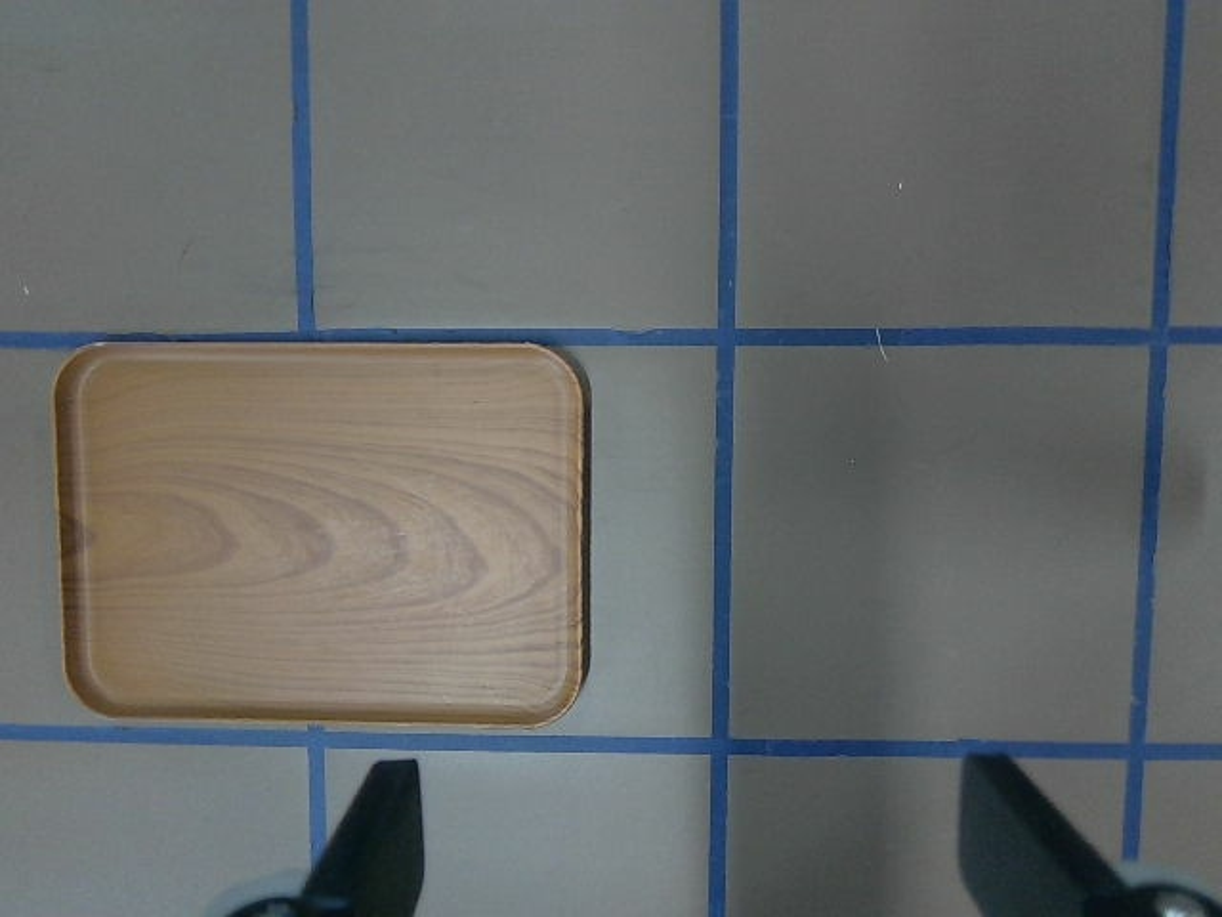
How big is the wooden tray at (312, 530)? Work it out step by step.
True size ≈ 31.0 cm
Edges: (62, 534), (581, 534)
Apparent size = 581 − 62 = 519 px
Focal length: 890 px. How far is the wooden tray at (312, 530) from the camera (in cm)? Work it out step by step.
Distance = focal length × true size / apparent size = 890 × 31.0 / 519 = 53.2 cm
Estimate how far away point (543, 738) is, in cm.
52.8
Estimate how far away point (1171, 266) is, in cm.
49.4
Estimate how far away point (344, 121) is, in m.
0.506
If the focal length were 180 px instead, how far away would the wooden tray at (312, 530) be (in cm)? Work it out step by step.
Distance = focal length × true size / apparent size = 180 × 31.0 / 519 = 10.8 cm
